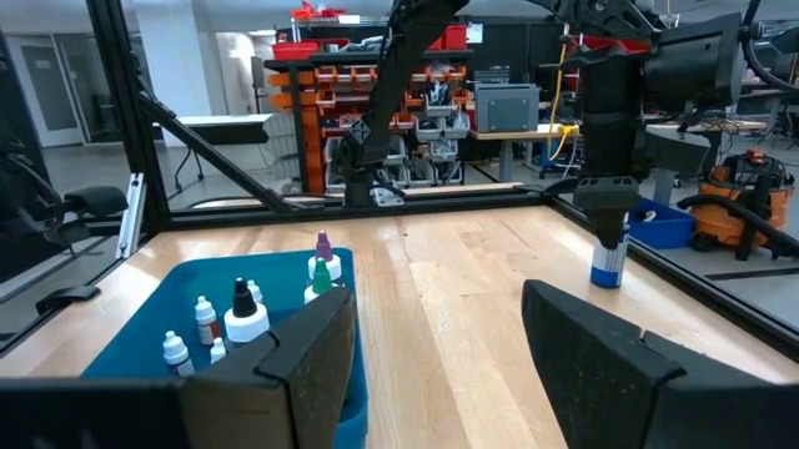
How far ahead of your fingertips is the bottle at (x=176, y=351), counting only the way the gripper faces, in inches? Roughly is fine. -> 7 inches
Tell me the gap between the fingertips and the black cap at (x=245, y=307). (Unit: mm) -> 193 millimeters
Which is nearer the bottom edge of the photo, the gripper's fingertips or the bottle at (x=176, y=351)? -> the bottle at (x=176, y=351)
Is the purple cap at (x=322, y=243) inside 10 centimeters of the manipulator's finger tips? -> no
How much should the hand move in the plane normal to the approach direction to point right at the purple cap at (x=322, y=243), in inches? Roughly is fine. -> left by 3 inches / down by 3 inches
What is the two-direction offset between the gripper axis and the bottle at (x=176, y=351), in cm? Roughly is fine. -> left by 20 centimeters / down by 16 centimeters
